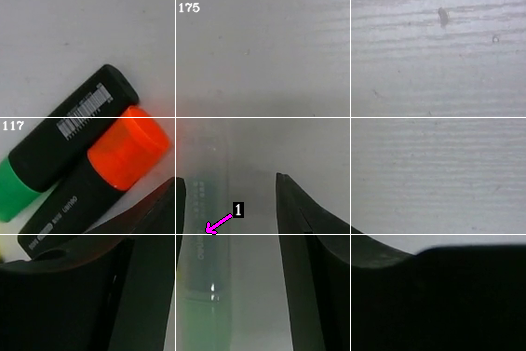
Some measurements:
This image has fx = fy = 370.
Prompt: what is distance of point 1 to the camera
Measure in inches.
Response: 7.0 inches

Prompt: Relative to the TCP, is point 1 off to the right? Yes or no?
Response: no

